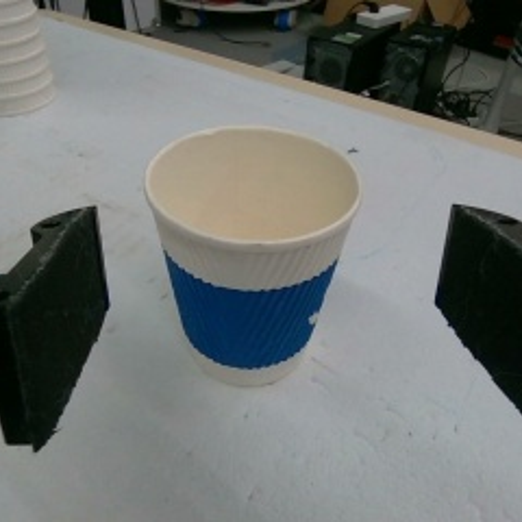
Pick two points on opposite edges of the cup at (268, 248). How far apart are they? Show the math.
Physical size ≈ 6.4 cm
Edges: (170, 275), (348, 226)
Size in pixels = √((348 − 170)² + (275 − 226)²) = 185 px
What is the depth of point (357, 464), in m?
0.183
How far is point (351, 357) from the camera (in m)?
0.221
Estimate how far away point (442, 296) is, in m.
0.118
